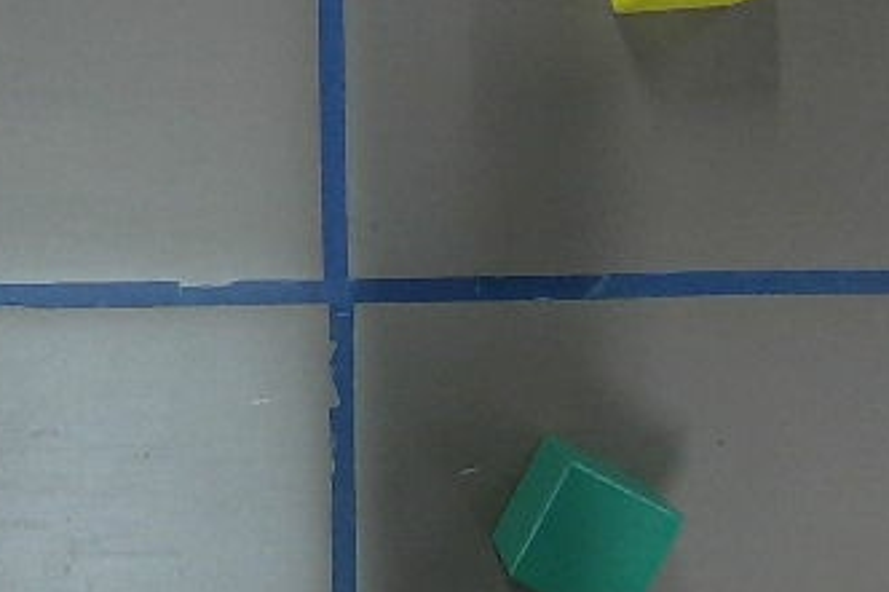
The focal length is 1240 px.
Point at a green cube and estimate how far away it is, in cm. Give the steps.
Location: (587, 534)
Opposite edges: (510, 496), (658, 577)
Span in pixels = √((658 − 510)² + (577 − 496)²) = 169 px
True span ≈ 6.3 cm
Depth = focal length × true span / span in pixels = 1240 × 6.3 / 169 = 46.2 cm
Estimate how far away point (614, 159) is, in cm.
49.0
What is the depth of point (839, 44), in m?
0.489
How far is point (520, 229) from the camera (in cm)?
49.2
